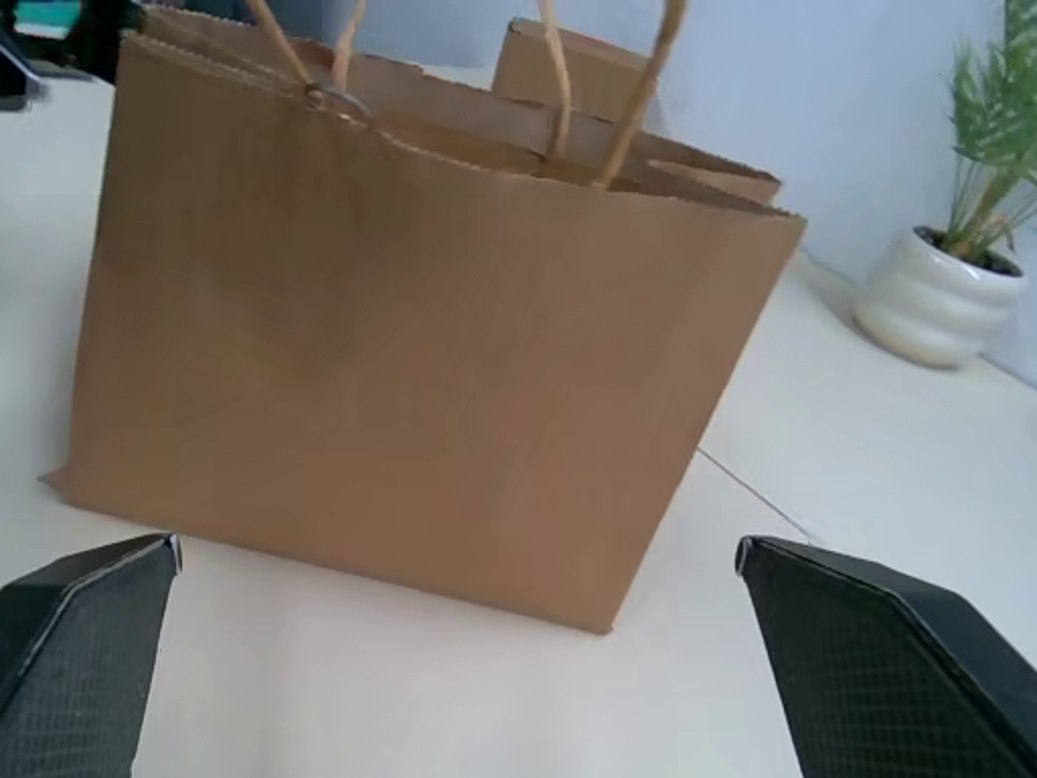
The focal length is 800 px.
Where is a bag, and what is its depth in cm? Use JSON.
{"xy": [420, 387], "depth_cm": 24.5}
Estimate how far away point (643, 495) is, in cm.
25.9
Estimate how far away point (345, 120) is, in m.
0.210
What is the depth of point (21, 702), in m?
0.062
